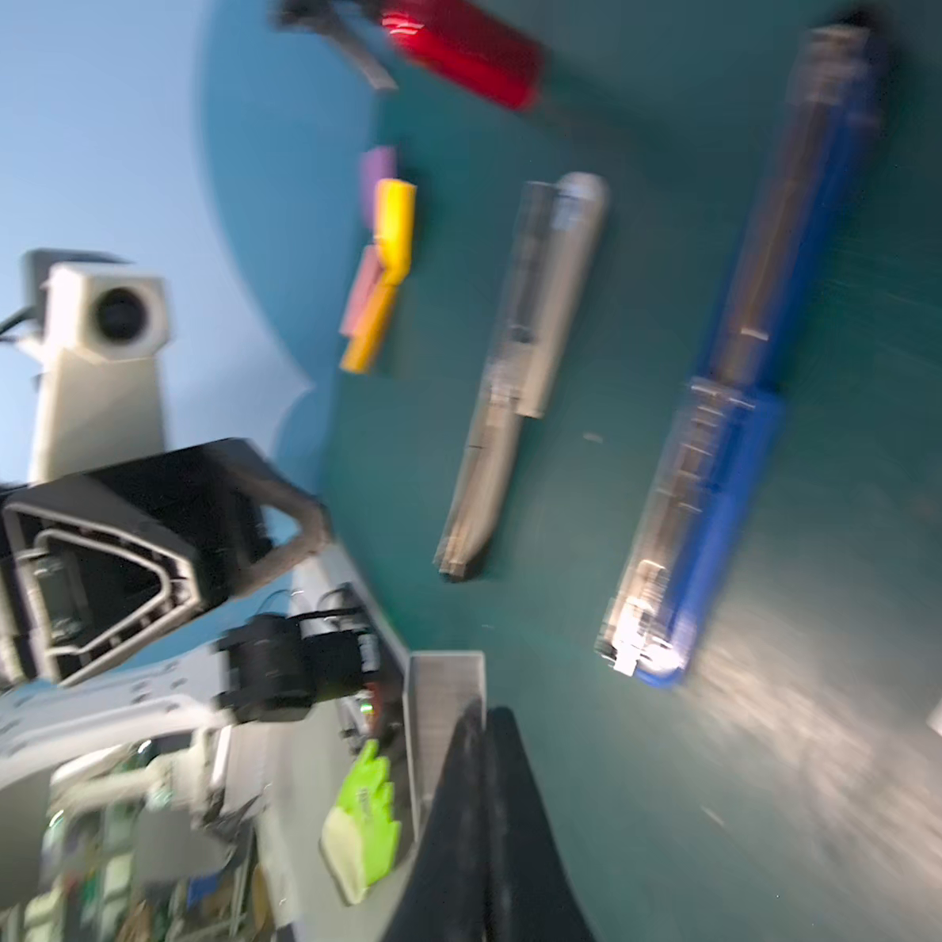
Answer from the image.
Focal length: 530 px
Question: Is the grey metal bar at <519, 371> too wide to fit in the gripper, which opens to 2 cm? True or false?
Answer: True

Question: With the blue stapler at <737, 371> as the goal, is the required motion of the grey staple strip at <520, 294> to the left or to the right in the image?
Answer: Right

Question: If the gripper picked up the blue stapler at <737, 371>, would it bring it closer to the camera or farther from the camera to place it at the grey staple strip at <520, 294>?
Answer: Farther

Question: Which direction, right or left, would a robot push the blue stapler at <737, 371> to get it to the grey metal bar at <519, 371>?
Answer: Left

